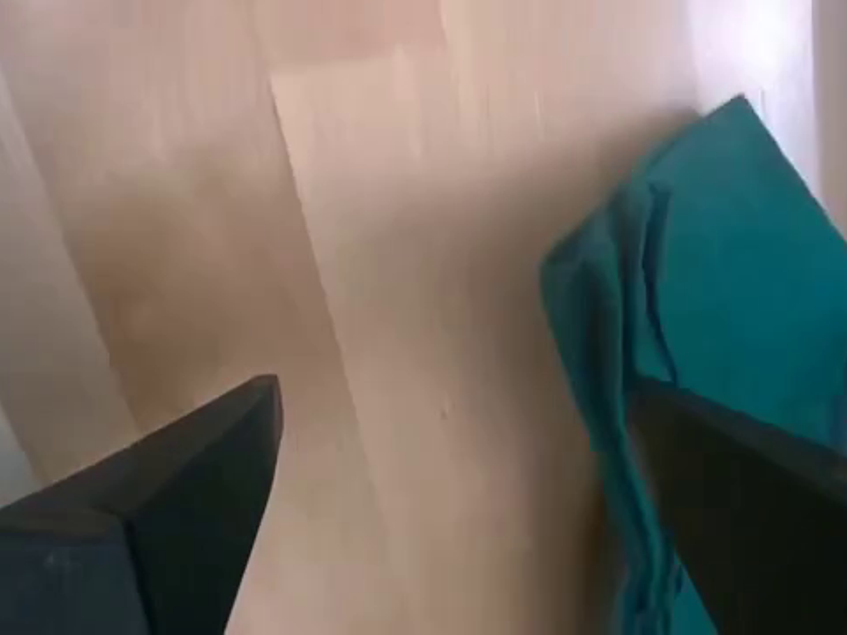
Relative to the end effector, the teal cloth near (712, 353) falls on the right.
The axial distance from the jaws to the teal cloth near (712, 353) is 0.056 metres.
